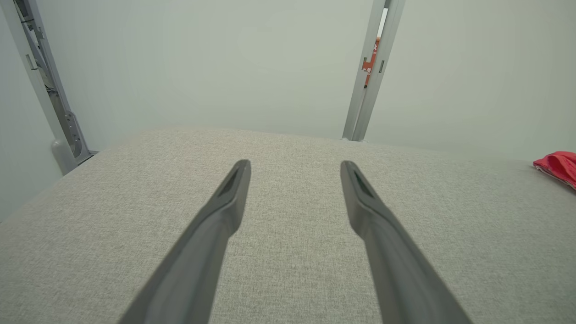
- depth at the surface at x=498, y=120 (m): 0.717
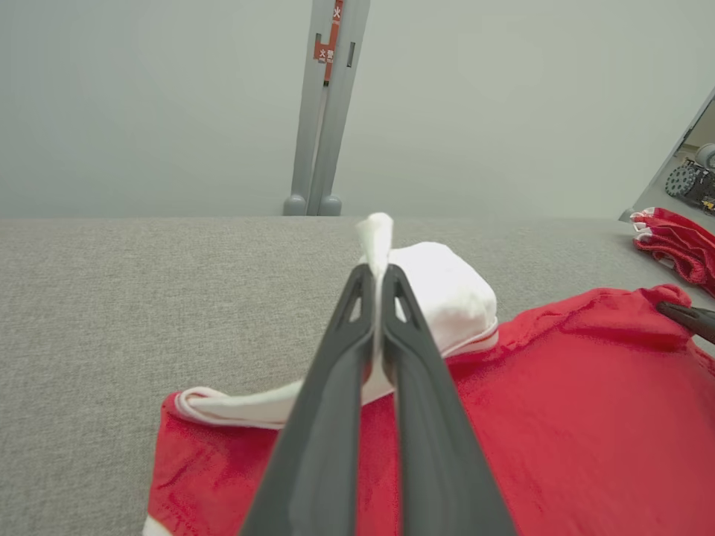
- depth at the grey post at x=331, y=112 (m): 0.587
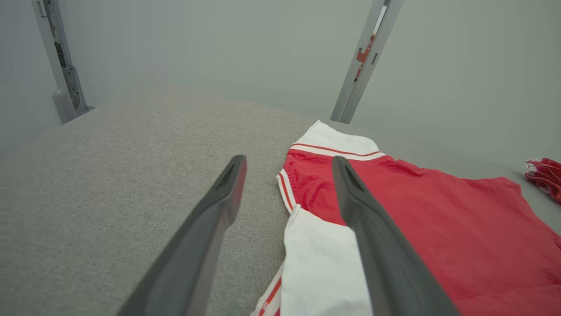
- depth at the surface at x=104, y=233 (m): 0.179
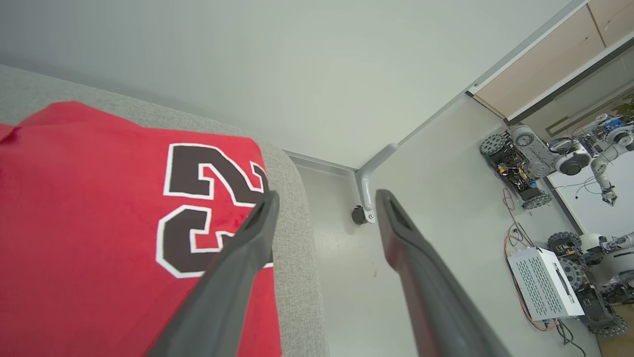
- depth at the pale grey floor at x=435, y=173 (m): 1.380
